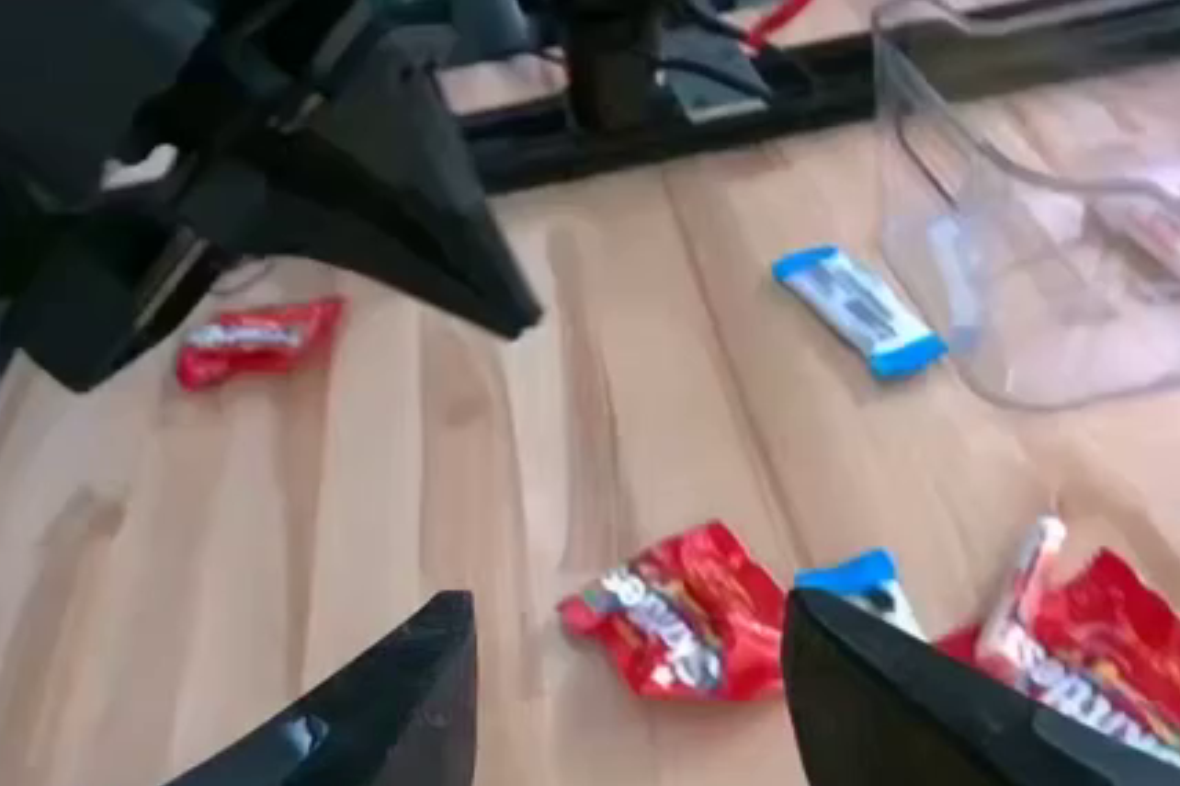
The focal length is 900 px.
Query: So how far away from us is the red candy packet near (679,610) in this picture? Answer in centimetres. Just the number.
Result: 30.3
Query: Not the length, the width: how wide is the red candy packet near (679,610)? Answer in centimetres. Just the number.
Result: 6.1
